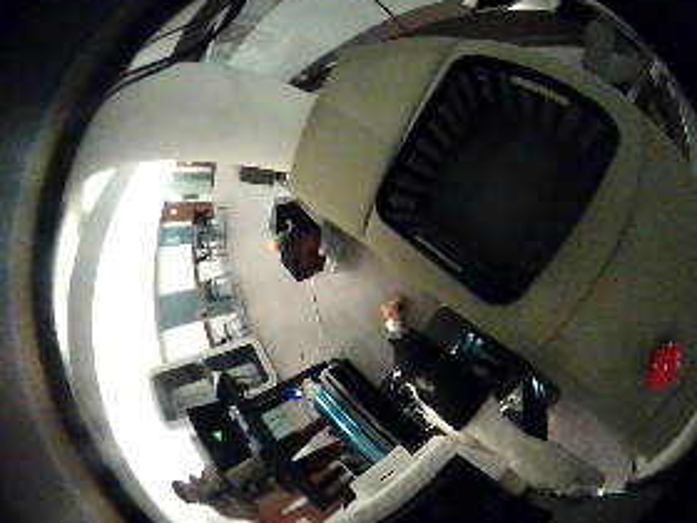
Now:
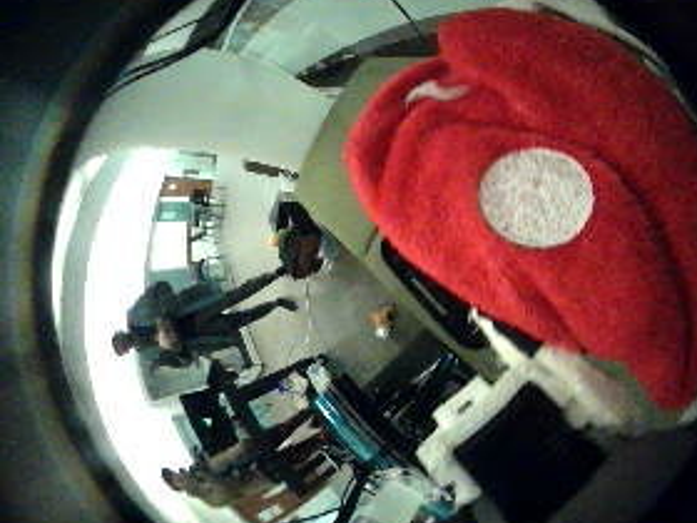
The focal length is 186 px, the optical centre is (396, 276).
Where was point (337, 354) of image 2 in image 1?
[350, 355]
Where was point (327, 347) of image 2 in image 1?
[339, 349]
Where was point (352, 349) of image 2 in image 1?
[364, 347]
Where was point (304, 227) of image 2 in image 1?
[304, 226]
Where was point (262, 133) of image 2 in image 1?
[253, 135]
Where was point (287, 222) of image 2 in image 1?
[286, 225]
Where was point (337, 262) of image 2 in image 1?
[341, 259]
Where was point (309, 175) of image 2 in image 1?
[302, 166]
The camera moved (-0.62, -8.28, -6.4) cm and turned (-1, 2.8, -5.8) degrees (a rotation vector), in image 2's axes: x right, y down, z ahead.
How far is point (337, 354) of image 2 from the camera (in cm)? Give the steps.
Same point in image 1: (350, 355)
Lens distortion: small
Corrected for the turn = (350, 355) rotated by (1, -2.8, 5.8) degrees = (333, 347)
Disparity in y = 347 - 354 = -7 px, too small to triangulate
Estimated depth: about 147.0 cm
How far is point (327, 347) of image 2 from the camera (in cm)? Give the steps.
Same point in image 1: (339, 349)
Lens distortion: small
Corrected for the turn = (339, 349) rotated by (1, -2.8, 5.8) degrees = (322, 340)
Disparity in y = 340 - 347 = -7 px, too small to triangulate
Estimated depth: about 153.1 cm
